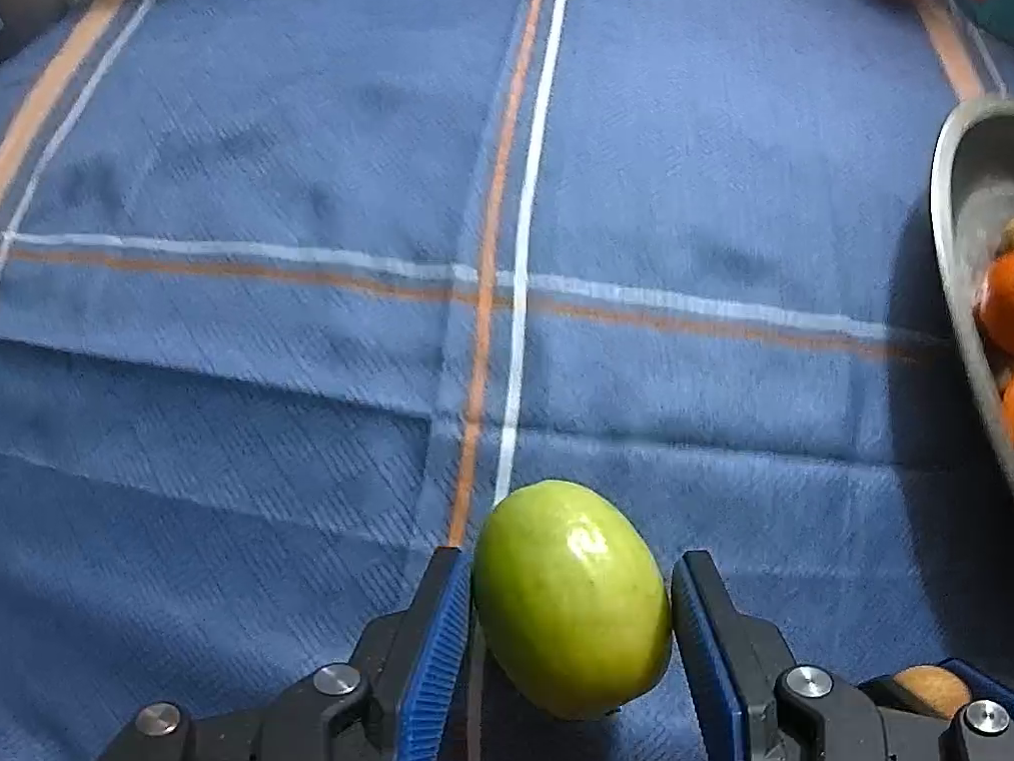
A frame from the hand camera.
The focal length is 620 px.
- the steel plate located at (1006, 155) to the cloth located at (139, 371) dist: 34.2 centimetres
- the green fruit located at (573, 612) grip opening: 3.7 centimetres
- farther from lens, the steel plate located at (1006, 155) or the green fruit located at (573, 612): the steel plate
